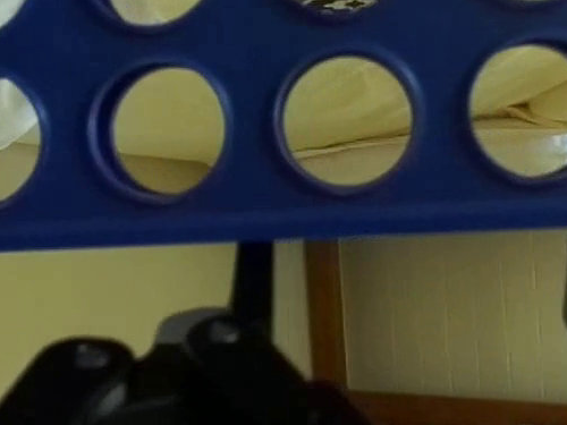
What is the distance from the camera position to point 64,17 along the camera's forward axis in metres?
0.154

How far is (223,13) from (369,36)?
2.7 centimetres

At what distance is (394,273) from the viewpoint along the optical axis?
2031mm

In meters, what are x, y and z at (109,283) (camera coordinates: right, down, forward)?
(-0.354, 0.144, 1.694)

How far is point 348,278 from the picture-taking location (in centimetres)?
212.6

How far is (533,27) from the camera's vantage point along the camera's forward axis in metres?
0.145

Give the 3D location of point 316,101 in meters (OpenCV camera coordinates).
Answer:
(0.050, -0.168, 1.246)

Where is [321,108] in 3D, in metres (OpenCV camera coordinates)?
(0.058, -0.162, 1.278)

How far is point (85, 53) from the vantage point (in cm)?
15.5

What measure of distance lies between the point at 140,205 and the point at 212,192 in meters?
0.014

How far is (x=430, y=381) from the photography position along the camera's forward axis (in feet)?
6.422

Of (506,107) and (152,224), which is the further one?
(506,107)

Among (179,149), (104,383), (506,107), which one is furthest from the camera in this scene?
(179,149)

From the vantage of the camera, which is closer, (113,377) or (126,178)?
(113,377)

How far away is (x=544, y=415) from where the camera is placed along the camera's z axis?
176.9cm

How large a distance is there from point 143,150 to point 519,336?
2.941 ft

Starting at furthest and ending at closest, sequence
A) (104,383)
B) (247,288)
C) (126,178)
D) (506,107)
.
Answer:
(506,107) > (126,178) > (247,288) > (104,383)

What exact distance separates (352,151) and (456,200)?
1.394 m

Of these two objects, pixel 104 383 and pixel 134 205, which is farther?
pixel 134 205

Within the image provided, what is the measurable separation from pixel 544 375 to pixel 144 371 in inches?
69.94

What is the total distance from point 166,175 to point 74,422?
5.342 feet

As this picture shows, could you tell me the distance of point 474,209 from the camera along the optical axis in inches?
5.90

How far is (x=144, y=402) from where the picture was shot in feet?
0.377
